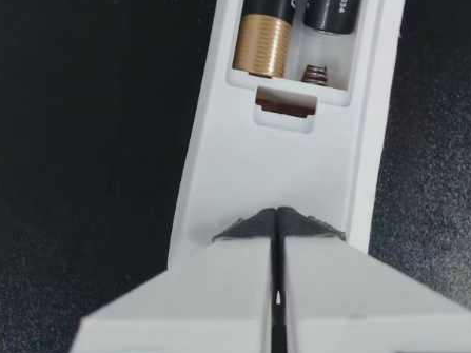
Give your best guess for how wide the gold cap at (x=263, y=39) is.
Looks like 0.013m.
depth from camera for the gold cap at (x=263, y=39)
Close to 0.174m.
